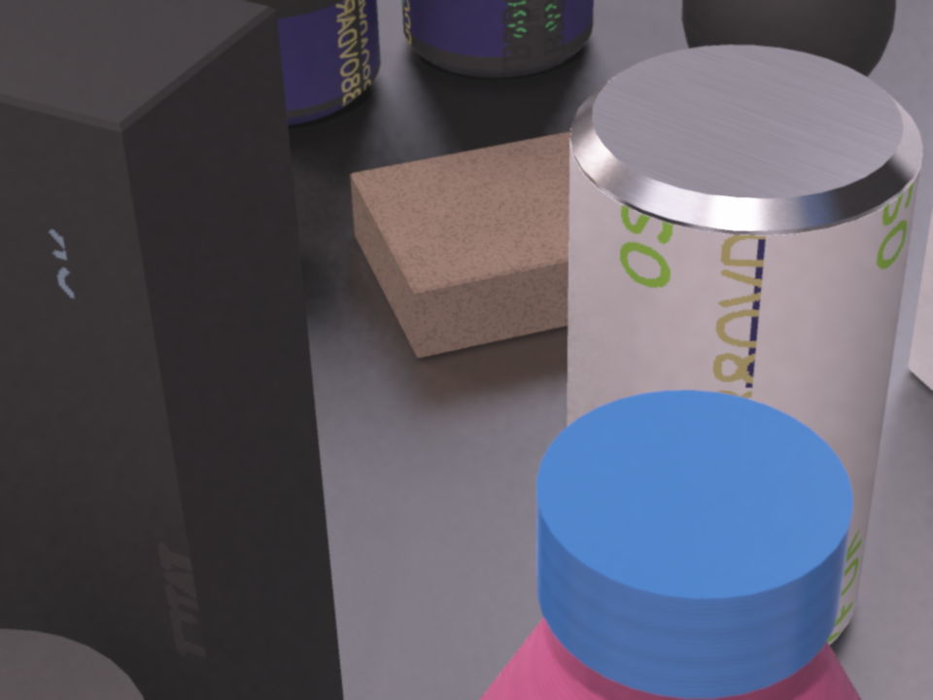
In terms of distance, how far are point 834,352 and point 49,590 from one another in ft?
0.486

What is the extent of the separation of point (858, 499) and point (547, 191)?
0.167 metres

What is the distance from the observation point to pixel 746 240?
31.6 centimetres

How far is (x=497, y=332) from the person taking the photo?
19.13 inches

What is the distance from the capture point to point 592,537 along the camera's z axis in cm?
16.7

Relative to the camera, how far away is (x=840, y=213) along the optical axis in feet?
1.041

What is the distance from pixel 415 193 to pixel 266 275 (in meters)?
0.231

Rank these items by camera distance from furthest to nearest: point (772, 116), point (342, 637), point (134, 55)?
point (342, 637) > point (772, 116) > point (134, 55)

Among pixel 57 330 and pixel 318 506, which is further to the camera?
pixel 318 506

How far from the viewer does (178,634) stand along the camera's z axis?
293mm

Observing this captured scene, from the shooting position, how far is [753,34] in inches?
21.38

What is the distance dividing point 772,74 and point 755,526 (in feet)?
0.657

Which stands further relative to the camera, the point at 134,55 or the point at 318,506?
the point at 318,506

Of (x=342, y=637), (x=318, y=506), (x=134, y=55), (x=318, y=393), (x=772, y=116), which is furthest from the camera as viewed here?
(x=318, y=393)

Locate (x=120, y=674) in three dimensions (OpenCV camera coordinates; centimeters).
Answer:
(-5.3, 4.9, 27.4)

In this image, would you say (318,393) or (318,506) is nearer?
(318,506)

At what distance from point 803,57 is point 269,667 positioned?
158 millimetres

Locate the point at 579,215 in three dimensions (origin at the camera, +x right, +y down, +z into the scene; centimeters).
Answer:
(2.1, -2.5, 34.1)

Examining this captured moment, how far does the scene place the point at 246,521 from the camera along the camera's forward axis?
0.294m

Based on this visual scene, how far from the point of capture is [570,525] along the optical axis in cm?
16.8

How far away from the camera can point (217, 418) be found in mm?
277

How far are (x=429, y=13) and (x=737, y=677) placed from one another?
17.98 inches

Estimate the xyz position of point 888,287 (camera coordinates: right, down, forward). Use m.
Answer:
(0.079, -0.012, 0.337)
